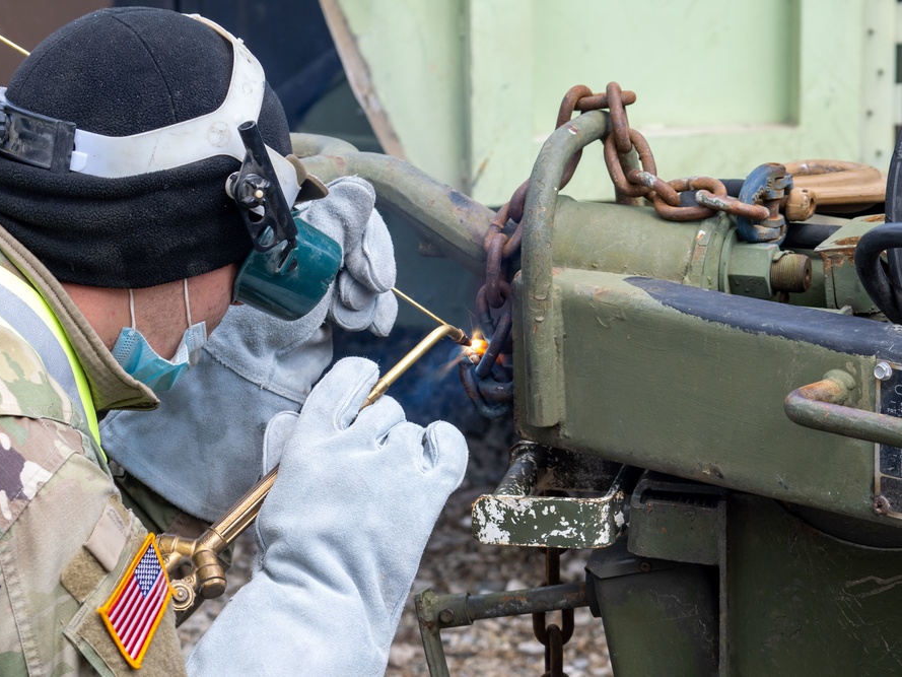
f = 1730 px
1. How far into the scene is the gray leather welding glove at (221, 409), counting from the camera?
About 157.8 cm
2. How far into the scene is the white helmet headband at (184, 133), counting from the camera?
About 121.8 cm
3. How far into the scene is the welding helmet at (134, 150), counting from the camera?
About 119.9 cm
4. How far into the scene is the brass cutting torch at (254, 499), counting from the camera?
About 138.5 cm
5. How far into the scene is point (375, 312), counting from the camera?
About 163.4 cm
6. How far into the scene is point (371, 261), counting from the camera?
About 155.5 cm
